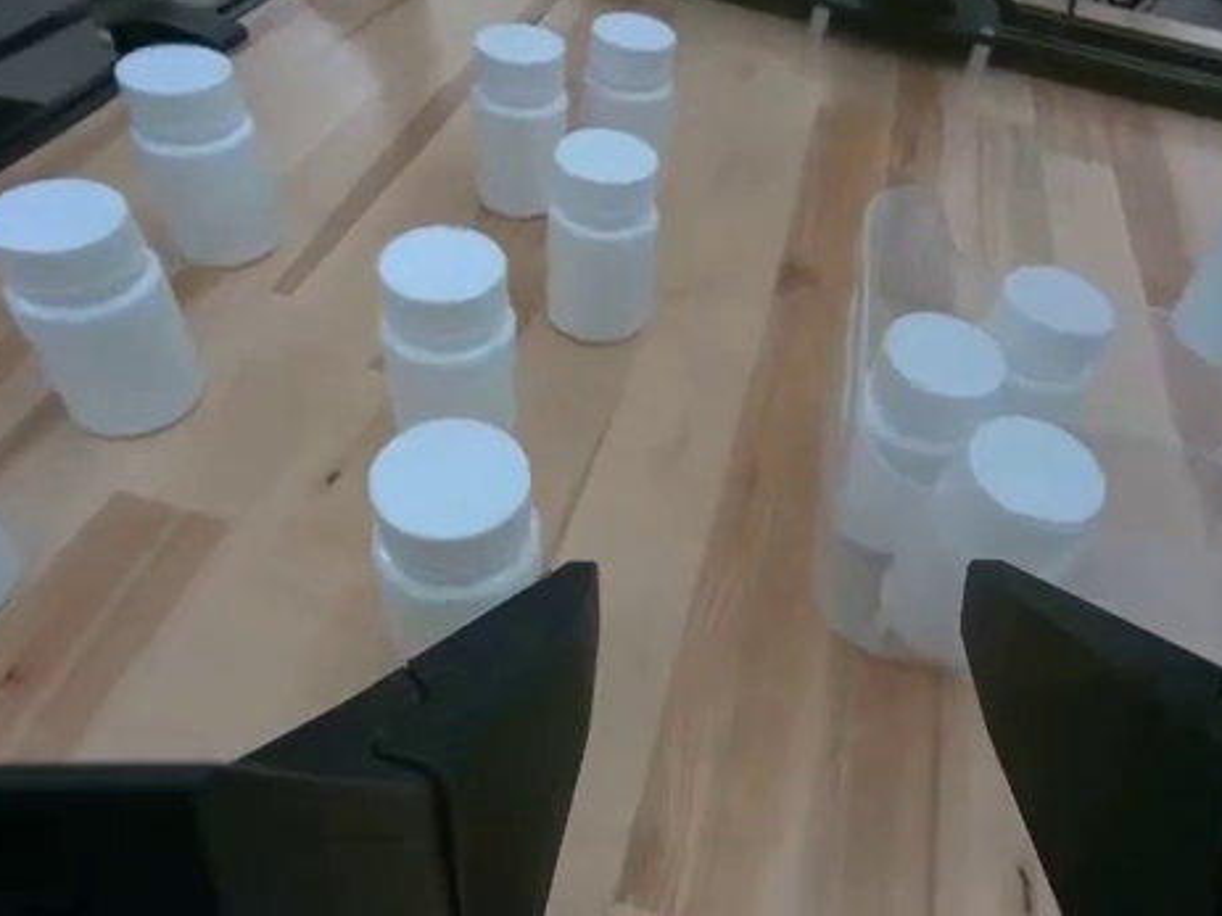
Is the cap located at column 180, row 88 more than 0.88 inches in width? Answer: Yes
Quick question, how long is the bottle located at column 85, row 294? Roughly is fine. Write numbers in words. Answer: Three inches
What's the range from the camera to the bottle located at column 85, row 294? Roughly is fine. Write numbers in words. Answer: Nine inches
What is the depth value of the cap located at column 180, row 88? Roughly is fine. Write numbers in words. Answer: Eleven inches
Compute the norm of the vector from the bottle located at column 85, row 294 to the cap located at column 180, row 88. Roughly is fine. Write numbers in words. Answer: Four inches
